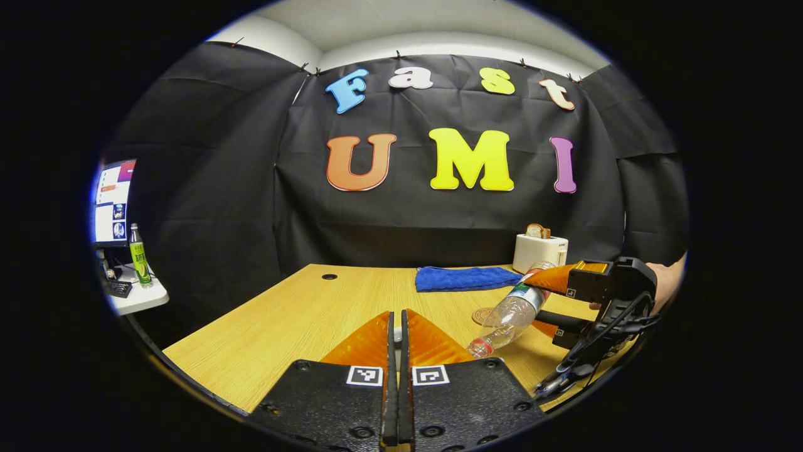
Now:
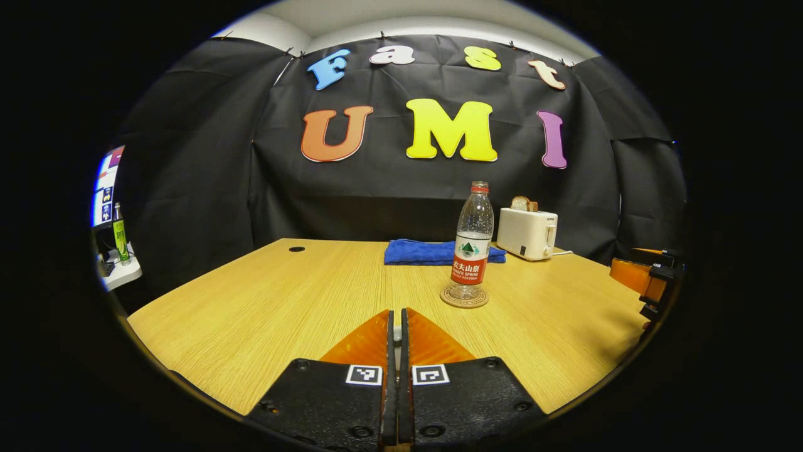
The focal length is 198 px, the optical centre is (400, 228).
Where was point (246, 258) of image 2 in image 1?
[280, 286]
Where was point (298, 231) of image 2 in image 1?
[326, 258]
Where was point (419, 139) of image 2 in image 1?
[442, 170]
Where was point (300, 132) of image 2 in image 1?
[324, 159]
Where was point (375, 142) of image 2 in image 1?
[400, 172]
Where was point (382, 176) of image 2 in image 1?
[409, 206]
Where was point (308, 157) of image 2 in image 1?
[335, 186]
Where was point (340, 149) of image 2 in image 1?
[367, 179]
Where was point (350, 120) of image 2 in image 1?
[375, 149]
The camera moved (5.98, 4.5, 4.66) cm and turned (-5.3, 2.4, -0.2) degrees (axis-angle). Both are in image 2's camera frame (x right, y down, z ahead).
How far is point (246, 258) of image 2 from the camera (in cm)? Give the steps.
Same point in image 1: (280, 286)
Lens distortion: too large to triangulate
Estimated depth ≈ 39.2 cm
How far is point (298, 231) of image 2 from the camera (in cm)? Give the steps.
Same point in image 1: (326, 258)
Lens distortion: too large to triangulate
Estimated depth ≈ 67.3 cm
